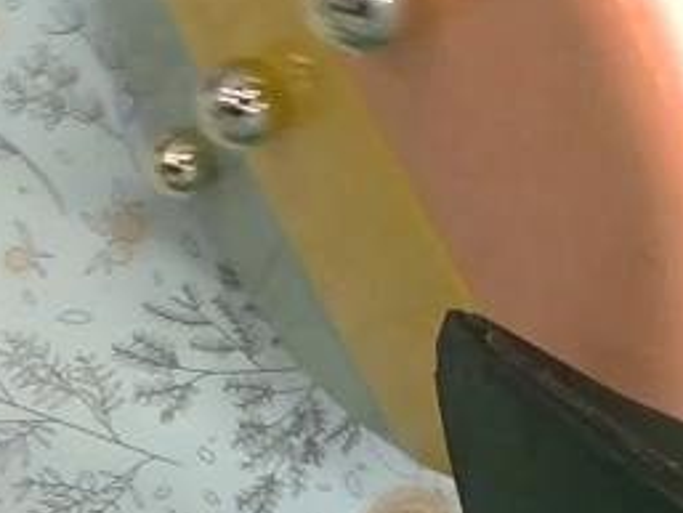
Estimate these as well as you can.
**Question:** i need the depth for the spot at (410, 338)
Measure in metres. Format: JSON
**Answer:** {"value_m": 0.260}

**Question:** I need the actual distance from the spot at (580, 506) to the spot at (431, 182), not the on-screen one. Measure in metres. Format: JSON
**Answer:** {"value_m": 0.120}

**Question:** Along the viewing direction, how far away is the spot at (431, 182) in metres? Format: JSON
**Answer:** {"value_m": 0.218}

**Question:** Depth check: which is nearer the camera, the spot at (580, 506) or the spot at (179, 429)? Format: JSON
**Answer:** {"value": "spot at (580, 506)"}

